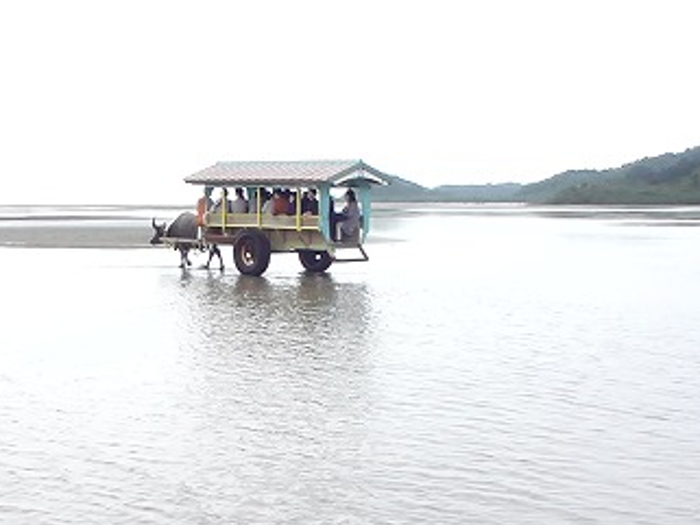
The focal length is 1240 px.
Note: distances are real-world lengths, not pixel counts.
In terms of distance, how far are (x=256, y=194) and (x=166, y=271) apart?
4278mm

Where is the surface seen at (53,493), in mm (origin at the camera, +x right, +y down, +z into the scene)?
(-2320, 1812, 9766)

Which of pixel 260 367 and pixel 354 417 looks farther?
pixel 260 367

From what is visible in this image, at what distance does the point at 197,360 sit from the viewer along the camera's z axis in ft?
58.1

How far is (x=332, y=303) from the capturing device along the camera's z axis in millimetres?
27014

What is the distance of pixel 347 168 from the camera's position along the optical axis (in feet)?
114

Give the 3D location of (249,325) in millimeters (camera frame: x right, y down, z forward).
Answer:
(-1805, 1143, 22423)

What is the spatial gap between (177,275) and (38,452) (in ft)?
82.4

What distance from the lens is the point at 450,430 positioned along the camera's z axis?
40.4ft

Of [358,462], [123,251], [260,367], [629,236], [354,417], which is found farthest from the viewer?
[629,236]

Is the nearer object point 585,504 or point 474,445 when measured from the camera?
point 585,504

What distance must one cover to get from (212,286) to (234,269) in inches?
284

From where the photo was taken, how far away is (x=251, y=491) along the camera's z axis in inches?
387

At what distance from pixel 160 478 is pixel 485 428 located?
3606 mm

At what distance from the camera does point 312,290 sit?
30784mm

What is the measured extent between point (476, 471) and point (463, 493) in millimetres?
767

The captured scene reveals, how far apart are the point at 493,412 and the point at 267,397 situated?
2.74 metres

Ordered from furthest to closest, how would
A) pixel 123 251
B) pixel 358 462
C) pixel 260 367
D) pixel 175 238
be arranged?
pixel 123 251, pixel 175 238, pixel 260 367, pixel 358 462

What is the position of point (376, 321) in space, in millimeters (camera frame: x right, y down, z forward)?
(492, 1106, 23228)

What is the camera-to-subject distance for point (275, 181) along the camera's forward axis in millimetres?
35028

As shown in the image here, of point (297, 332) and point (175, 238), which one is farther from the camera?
point (175, 238)

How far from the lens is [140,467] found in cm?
1072

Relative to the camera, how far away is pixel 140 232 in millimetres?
75863
